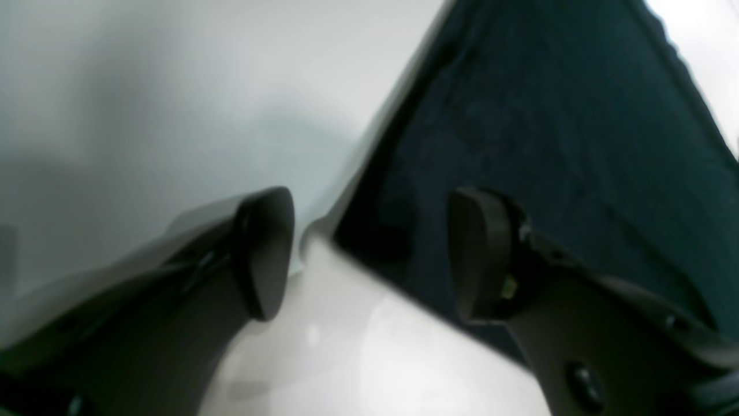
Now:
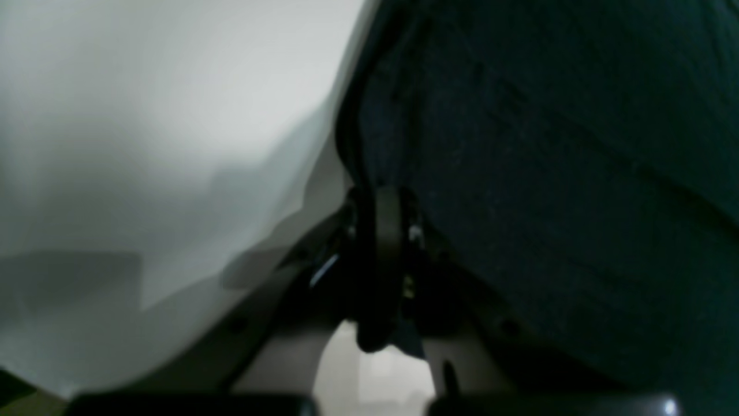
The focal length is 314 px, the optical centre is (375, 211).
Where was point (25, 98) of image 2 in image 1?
out of view
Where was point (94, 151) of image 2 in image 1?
out of view
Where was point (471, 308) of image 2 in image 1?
on the gripper
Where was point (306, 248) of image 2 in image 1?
on the gripper
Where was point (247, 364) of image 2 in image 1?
on the gripper
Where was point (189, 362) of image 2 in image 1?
on the gripper
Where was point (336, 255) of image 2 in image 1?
on the gripper
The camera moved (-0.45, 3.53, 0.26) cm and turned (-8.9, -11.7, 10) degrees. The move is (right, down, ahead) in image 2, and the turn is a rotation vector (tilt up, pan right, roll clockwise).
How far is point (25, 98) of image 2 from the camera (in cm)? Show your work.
Same point in image 1: out of view, so can't triangulate
Estimated depth ~ 11.0 cm
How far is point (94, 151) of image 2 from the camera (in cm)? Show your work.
Same point in image 1: out of view, so can't triangulate
Estimated depth ~ 11.3 cm
